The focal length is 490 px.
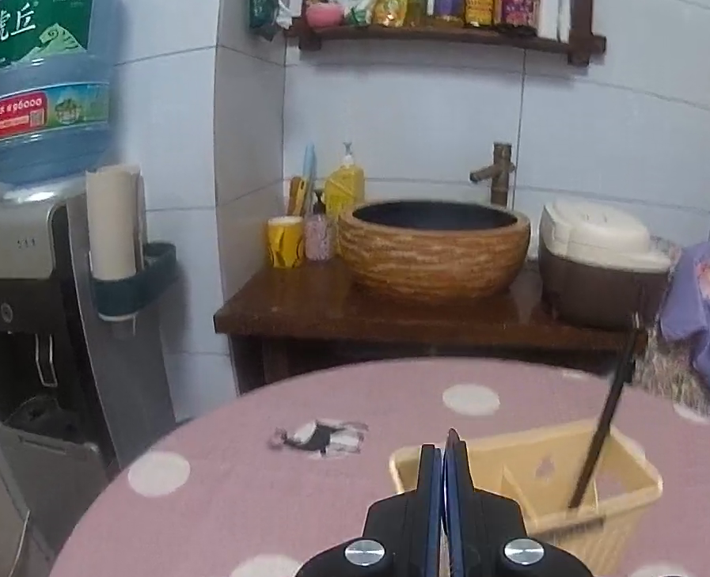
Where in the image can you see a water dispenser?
(39, 309)

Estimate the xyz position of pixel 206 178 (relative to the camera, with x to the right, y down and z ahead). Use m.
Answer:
(-0.277, -0.203, 0.854)

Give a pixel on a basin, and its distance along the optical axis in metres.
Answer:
[435, 254], 0.803 metres

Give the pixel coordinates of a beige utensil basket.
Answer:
(601, 499)

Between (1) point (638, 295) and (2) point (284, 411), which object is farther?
(1) point (638, 295)

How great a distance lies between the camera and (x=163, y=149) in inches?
33.38

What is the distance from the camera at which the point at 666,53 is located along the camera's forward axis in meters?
0.966

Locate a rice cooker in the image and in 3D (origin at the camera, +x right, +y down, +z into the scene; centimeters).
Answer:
[601, 262], at (39.1, -4.8, 70.4)

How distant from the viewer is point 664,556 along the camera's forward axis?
31.0 cm

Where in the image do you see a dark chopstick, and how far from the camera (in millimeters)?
(609,412), 260 millimeters

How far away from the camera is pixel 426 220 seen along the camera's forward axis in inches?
43.56

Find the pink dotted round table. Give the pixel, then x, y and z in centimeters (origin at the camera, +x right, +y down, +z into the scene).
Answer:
(222, 515), at (-13.1, 20.4, 40.3)

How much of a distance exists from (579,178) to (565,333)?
0.547 m

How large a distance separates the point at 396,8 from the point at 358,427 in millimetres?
918

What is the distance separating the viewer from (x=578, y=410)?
0.543 m

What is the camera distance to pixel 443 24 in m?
0.985

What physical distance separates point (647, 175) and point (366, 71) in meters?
0.771

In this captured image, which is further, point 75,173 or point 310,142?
point 310,142

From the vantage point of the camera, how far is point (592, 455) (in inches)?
10.18

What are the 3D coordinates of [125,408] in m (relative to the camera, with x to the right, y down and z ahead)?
(-0.448, 0.214, 0.837)

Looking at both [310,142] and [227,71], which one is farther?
[310,142]

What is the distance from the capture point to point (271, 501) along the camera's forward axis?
421 mm

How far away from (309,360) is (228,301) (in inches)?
7.69
